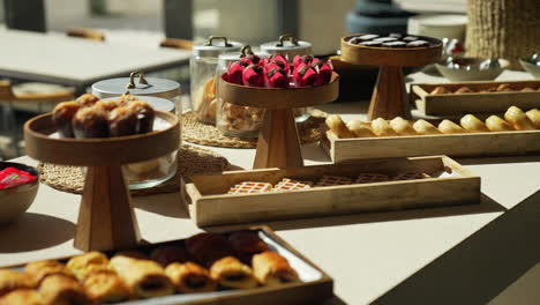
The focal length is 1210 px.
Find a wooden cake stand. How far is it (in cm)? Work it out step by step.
Position in the image: (102, 176)
Edges: (50, 113), (134, 245)
Apparent size = √((134 - 50)² + (245 - 113)²) = 156 px
Actual size ≈ 23.8 cm
Depth = focal length × actual size / apparent size = 1210 × 23.8 / 156 = 184.6 cm
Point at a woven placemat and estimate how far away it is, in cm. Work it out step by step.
Position in the image: (170, 186)
Edges: (40, 179), (227, 163)
Apparent size = √((227 - 40)² + (179 - 163)²) = 188 px
Actual size ≈ 34.9 cm
Depth = focal length × actual size / apparent size = 1210 × 34.9 / 188 = 224.6 cm
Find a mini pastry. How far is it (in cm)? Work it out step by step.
Position in the image: (142, 277)
Edges: (111, 260), (173, 292)
Apparent size = √((173 - 111)² + (292 - 260)²) = 70 px
Actual size ≈ 9.6 cm
Depth = focal length × actual size / apparent size = 1210 × 9.6 / 70 = 165.9 cm
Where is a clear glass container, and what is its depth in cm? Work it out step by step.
Position in the image: (158, 102)
Edges: (139, 73), (156, 184)
Apparent size = √((156 - 139)² + (184 - 73)²) = 112 px
Actual size ≈ 19.7 cm
Depth = focal length × actual size / apparent size = 1210 × 19.7 / 112 = 212.8 cm
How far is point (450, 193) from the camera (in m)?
2.09
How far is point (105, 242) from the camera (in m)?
1.85
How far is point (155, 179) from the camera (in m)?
2.10
